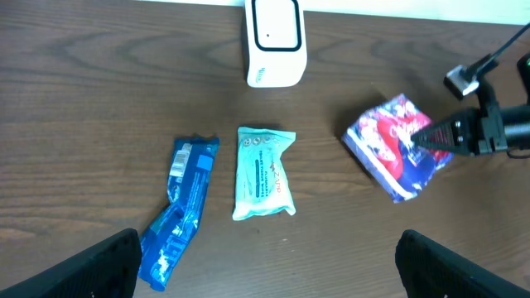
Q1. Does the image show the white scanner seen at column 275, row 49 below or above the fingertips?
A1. above

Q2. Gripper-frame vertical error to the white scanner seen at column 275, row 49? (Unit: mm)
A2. up by 32 mm

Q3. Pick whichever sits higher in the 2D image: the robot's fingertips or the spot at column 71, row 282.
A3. the robot's fingertips

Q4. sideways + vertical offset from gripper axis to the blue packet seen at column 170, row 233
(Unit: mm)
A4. left by 111 mm, down by 150 mm

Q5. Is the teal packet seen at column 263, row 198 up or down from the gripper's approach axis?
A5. down

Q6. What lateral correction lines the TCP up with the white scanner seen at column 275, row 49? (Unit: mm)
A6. right by 11 mm

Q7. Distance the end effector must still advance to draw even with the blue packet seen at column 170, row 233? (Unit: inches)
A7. approx. 6.4 in

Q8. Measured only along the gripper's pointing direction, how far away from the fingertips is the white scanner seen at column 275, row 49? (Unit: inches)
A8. approx. 13.3 in

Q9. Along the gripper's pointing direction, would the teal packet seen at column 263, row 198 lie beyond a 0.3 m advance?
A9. nope

